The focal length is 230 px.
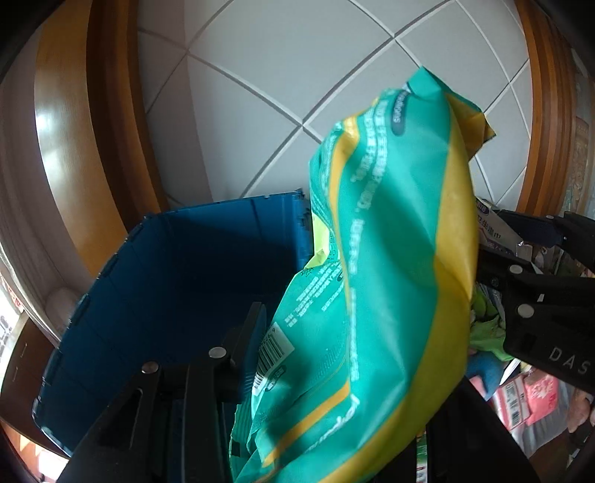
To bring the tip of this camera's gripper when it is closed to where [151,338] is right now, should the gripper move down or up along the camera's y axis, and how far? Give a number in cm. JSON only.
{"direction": "down", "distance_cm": 15.6}

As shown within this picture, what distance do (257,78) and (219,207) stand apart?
1.156 ft

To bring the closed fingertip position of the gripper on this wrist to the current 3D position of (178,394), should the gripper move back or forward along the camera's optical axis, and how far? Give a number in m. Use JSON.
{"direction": "back", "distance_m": 0.067}

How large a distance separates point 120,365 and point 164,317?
0.187m

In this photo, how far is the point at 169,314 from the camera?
48.2cm

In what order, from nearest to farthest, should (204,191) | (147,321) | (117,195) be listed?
(147,321) < (117,195) < (204,191)

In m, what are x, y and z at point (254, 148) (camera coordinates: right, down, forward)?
(-0.115, -0.280, 0.576)

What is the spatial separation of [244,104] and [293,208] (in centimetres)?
31.8

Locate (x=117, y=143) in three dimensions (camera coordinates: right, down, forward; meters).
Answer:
(-0.469, -0.278, 0.409)

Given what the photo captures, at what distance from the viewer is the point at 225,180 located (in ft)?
2.036

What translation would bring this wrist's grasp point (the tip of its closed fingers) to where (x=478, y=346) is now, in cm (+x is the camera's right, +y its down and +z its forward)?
(32.7, 13.9, 15.6)

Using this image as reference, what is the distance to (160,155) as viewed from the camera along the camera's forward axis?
54.1 cm

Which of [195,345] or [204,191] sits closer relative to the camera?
[195,345]

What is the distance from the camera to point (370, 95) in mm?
501

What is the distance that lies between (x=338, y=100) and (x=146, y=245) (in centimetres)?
60.5

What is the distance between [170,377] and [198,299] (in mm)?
619

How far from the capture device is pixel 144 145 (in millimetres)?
444

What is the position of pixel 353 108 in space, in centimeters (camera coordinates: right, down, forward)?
(15.3, -38.9, 52.4)

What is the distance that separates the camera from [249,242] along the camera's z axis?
54.9 centimetres

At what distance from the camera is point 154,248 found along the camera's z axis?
47.1 cm

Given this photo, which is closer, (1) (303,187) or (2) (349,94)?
(2) (349,94)

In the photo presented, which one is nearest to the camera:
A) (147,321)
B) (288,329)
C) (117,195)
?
(288,329)

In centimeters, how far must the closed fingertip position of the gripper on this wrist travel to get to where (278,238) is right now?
42.5

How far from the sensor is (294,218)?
51.5 cm

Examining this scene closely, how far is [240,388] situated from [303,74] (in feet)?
2.105

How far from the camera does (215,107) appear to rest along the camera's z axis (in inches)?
19.42
